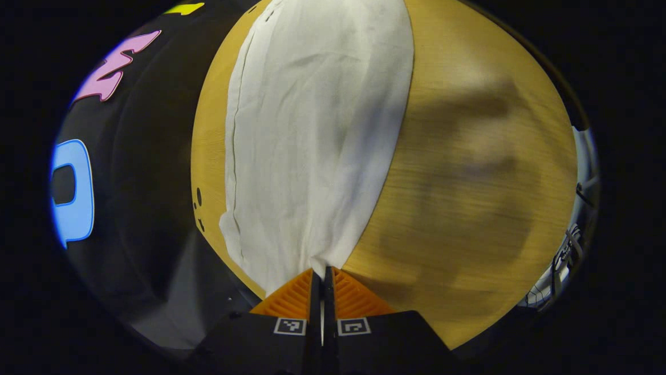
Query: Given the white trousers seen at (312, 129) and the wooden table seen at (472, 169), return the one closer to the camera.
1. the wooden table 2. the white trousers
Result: 1. the wooden table
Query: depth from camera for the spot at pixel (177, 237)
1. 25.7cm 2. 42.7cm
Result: 2. 42.7cm
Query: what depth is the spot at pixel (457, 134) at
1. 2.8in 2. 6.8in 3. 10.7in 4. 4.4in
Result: 1. 2.8in
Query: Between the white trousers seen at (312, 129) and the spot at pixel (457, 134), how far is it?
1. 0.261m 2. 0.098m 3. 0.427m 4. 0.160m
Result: 2. 0.098m
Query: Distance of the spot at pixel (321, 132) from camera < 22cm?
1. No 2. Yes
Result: 2. Yes
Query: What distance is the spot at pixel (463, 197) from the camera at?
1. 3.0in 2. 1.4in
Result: 1. 3.0in
